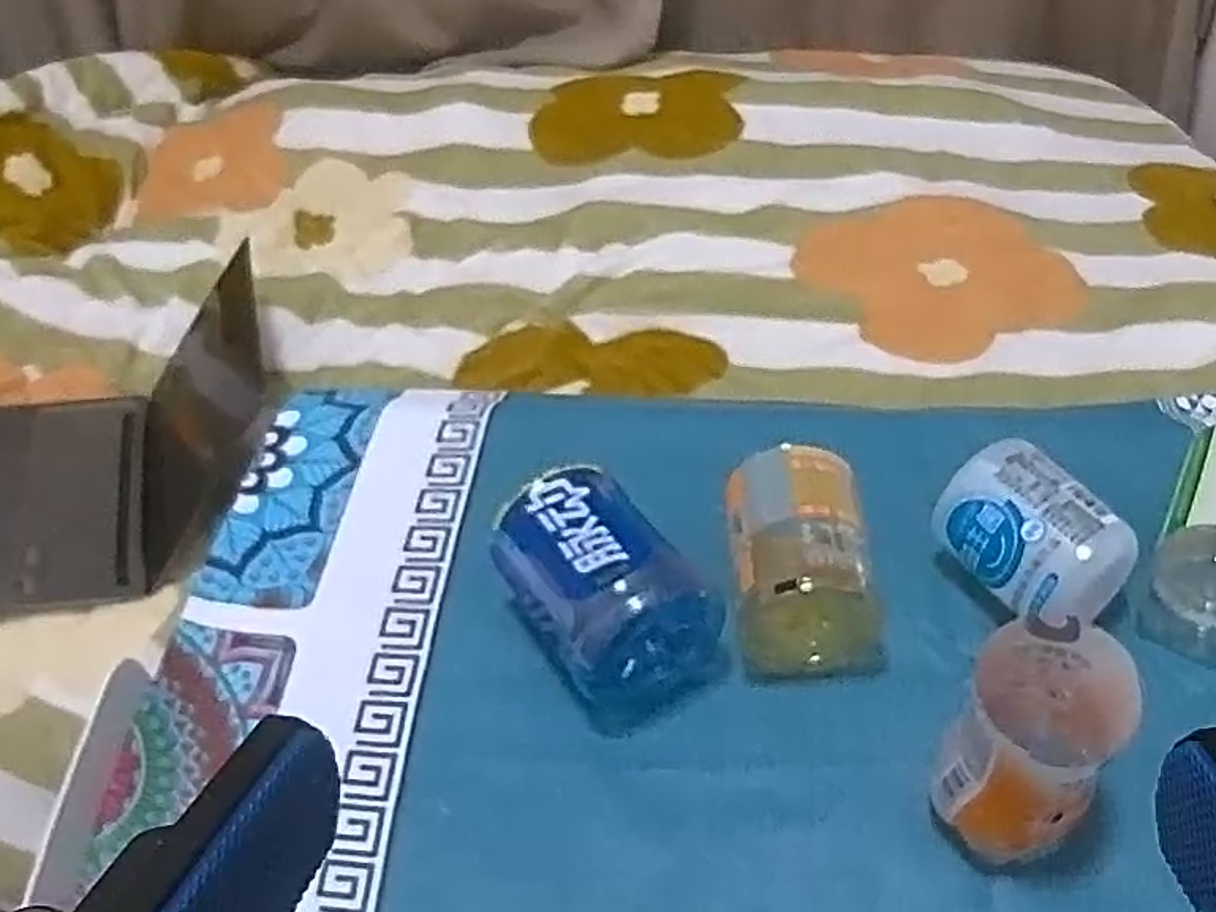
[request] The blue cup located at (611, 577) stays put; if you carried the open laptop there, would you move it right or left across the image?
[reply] Right.
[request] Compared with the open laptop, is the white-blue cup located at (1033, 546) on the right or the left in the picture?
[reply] Right.
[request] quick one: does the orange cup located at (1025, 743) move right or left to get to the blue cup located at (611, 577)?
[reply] Left.
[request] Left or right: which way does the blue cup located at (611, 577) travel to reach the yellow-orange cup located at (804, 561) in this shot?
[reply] Right.
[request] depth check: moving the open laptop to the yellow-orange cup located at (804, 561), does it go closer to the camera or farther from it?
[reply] Closer.
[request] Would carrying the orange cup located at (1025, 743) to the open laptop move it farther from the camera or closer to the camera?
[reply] Farther.
